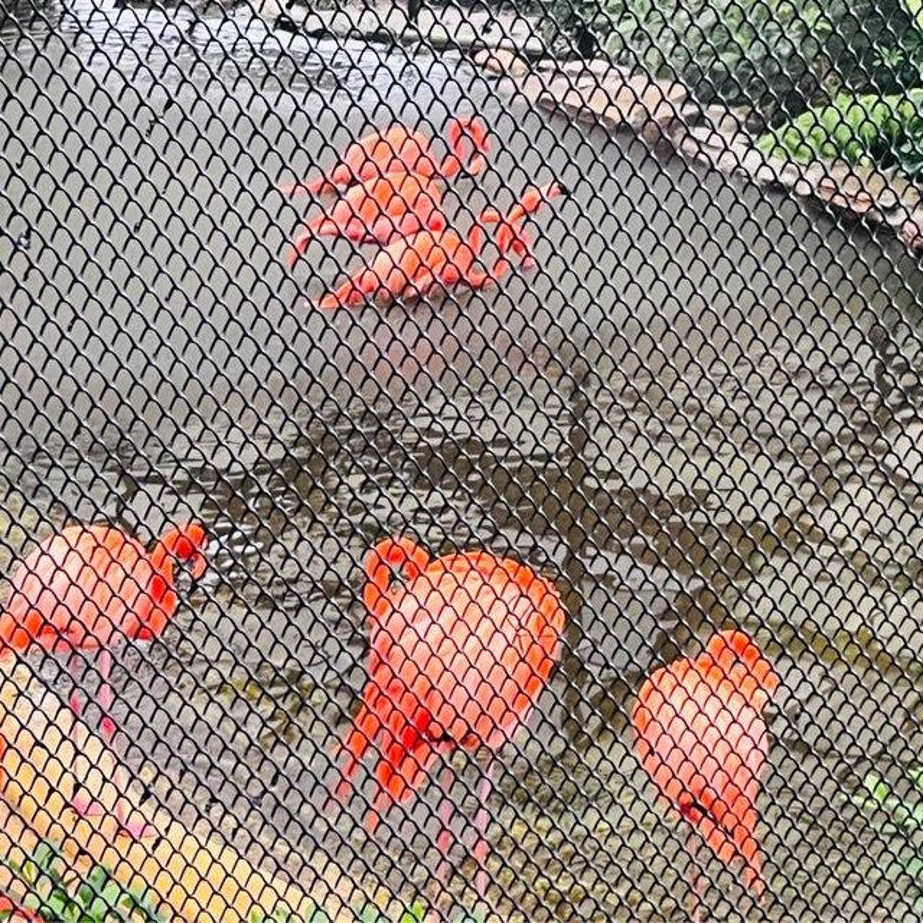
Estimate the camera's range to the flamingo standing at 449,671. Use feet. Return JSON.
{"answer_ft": 15}
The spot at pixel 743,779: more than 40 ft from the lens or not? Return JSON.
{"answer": false}
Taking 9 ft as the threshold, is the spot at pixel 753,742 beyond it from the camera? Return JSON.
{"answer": true}
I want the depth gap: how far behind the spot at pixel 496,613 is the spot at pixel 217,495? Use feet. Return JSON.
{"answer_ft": 6}
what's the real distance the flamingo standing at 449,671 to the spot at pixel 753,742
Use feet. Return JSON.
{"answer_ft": 3}
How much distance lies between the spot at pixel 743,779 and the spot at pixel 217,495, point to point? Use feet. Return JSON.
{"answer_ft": 7}
